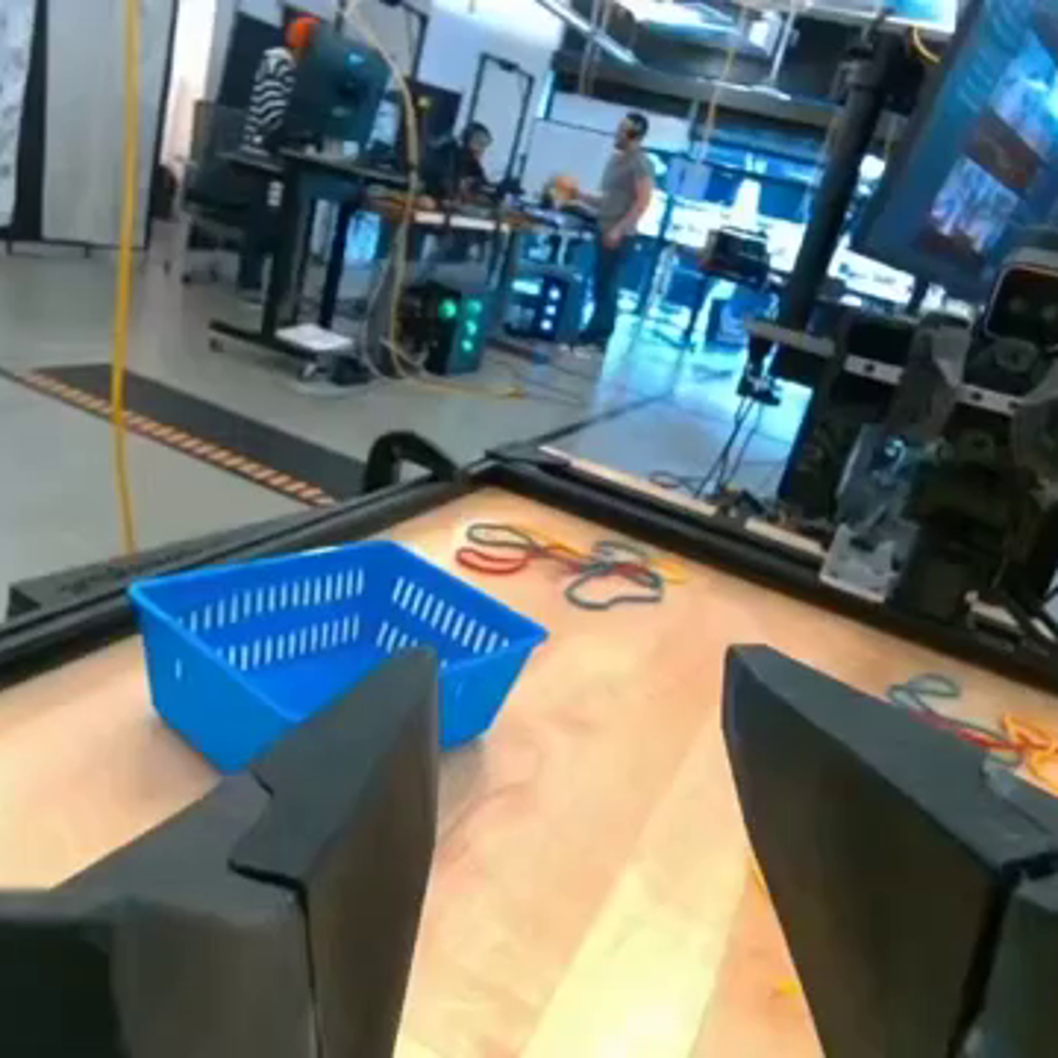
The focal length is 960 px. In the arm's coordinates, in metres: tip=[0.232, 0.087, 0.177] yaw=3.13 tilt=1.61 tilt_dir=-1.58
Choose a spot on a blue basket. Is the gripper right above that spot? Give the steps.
Blue basket: pixel (271, 630)
Where the gripper would land: below the picture
Offset right in the picture ≈ -0.082 m
Offset up in the picture ≈ 0.313 m
Picture right, in the arm's axes = (cos(yaw), sin(yaw)) = (cos(3.13), sin(3.13)) = (-1.000, 0.012)
Picture up, in the arm's axes = (-sin(yaw), cos(yaw)) = (-0.012, -1.000)
Move = offset right × picture right + offset up × picture up = -0.082 × (-1.000, 0.012) + 0.313 × (-0.012, -1.000) = (0.078, -0.314) m
Goal = tip + move = (0.232, 0.087) + (0.078, -0.314) = (0.310, -0.227) m
Length of the move = √(0.078² + (-0.314)²) = 0.324 m
Lined up (within 0.02 m)? 0.324 ≥ 0.02, so no
